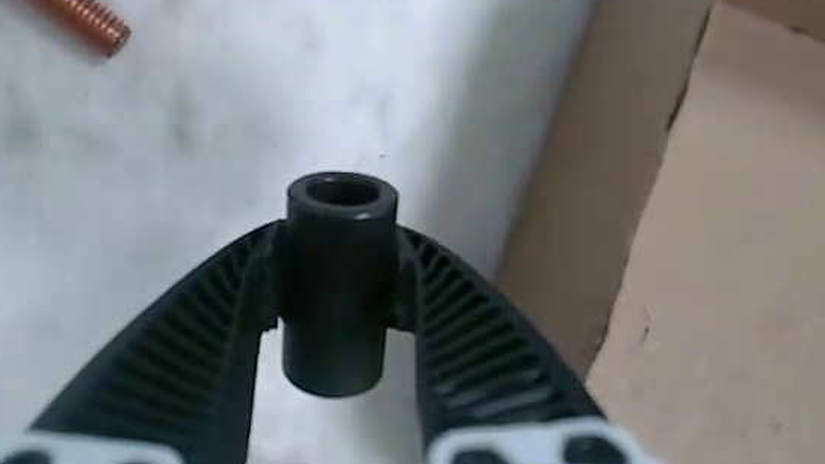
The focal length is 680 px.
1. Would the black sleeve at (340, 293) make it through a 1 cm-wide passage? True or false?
False.
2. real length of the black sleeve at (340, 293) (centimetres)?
Approx. 4.1 cm.
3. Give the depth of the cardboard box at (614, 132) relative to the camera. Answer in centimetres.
Approx. 15.2 cm.
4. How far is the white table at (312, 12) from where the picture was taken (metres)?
Approx. 0.168 m.
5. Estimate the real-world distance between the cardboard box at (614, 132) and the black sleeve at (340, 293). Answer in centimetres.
Approx. 7.5 cm.
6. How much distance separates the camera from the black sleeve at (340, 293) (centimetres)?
Approx. 11.8 cm.
